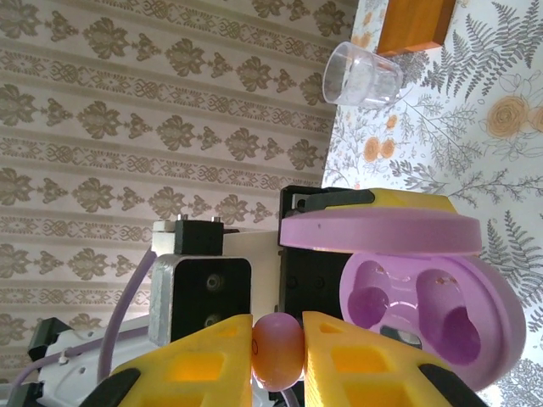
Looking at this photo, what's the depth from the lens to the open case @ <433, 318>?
about 3.8 in
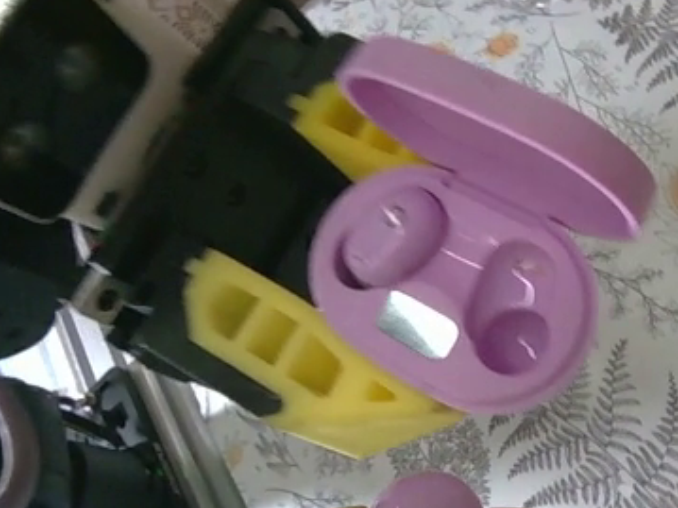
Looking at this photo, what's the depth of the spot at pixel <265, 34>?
about 7.2 in
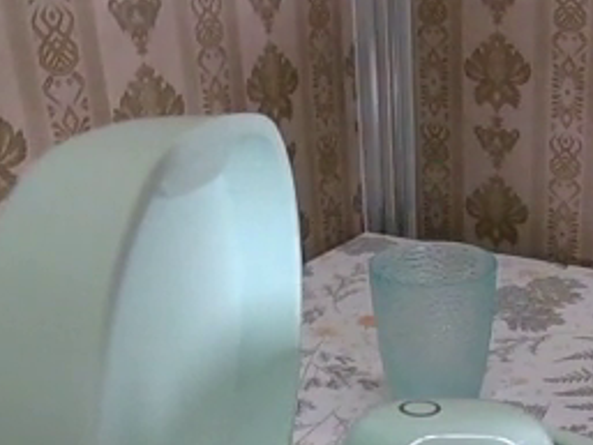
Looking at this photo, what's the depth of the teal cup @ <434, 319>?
about 20.1 in
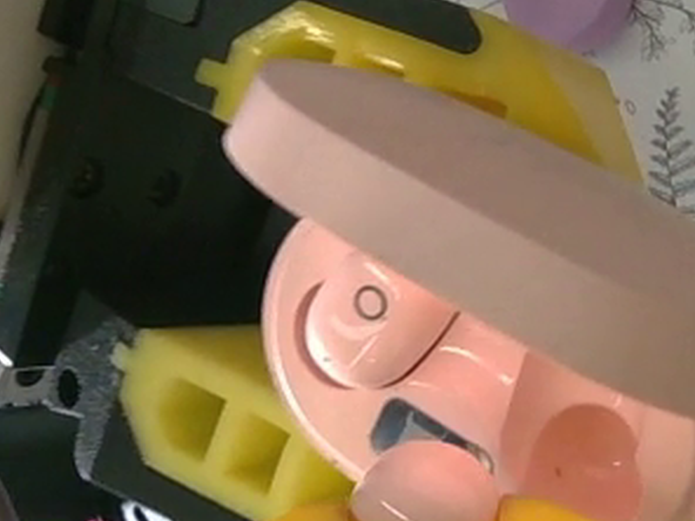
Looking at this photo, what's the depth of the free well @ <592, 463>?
about 4.1 in
